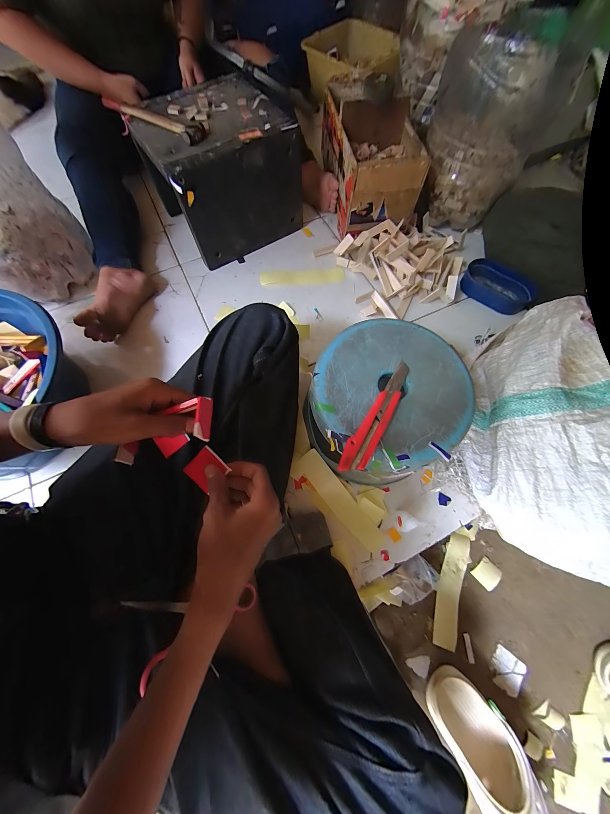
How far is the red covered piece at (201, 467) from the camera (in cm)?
31.7
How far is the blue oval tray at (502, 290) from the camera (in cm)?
62.1
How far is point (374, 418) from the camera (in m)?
0.345
